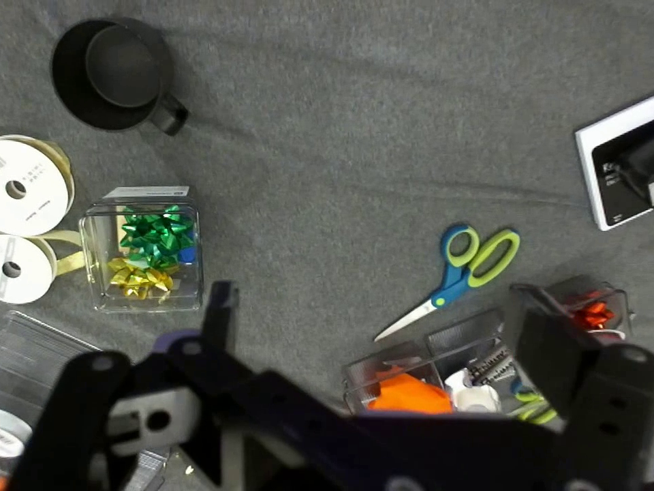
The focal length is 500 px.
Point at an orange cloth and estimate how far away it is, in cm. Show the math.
Location: (408, 394)
Edge pixels: (380, 391), (447, 395)
Span in the image = √((447 − 380)² + (395 − 391)²) = 67 px
Real span ≈ 8.1 cm
Depth = focal length × real span ÷ span in the image = 500 × 8.1 ÷ 67 = 60.4 cm
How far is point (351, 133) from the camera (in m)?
0.515
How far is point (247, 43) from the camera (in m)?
0.472
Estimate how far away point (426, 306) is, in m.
0.612
